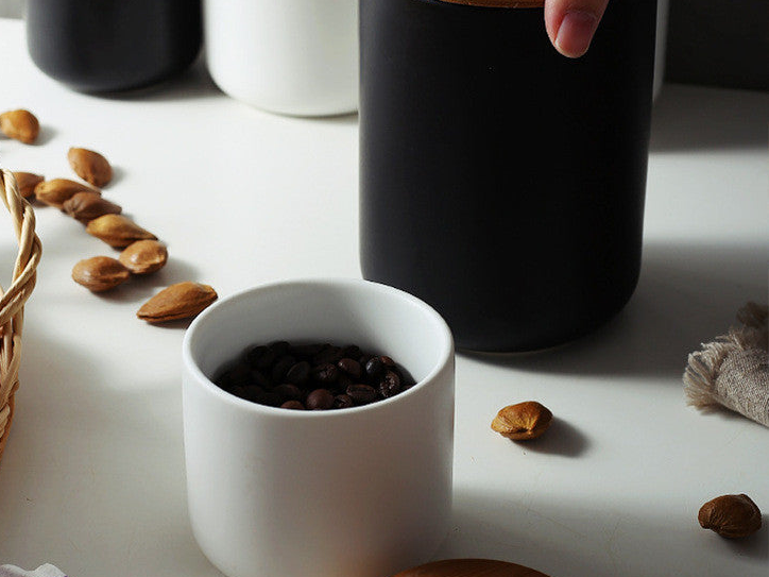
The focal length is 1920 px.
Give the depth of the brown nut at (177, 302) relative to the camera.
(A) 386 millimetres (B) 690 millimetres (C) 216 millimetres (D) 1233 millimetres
B
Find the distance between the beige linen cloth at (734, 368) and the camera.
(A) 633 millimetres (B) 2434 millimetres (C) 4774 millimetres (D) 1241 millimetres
A
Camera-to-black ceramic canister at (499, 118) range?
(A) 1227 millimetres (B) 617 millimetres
B
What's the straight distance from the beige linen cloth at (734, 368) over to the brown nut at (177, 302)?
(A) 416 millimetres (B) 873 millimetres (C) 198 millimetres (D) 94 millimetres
C
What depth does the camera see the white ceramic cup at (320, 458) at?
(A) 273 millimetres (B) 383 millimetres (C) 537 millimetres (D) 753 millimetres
C
